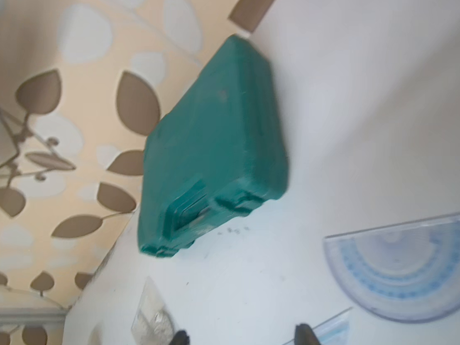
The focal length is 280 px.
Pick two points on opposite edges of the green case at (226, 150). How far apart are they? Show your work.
True size: about 25.6 cm
Edge pixels: (144, 252), (274, 92)
Size in pixels = sqrt((274 - 144)^2 + (252 - 92)^2) = 206 px
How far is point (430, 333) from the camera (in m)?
0.16
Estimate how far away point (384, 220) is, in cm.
19.9
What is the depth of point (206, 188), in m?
0.29
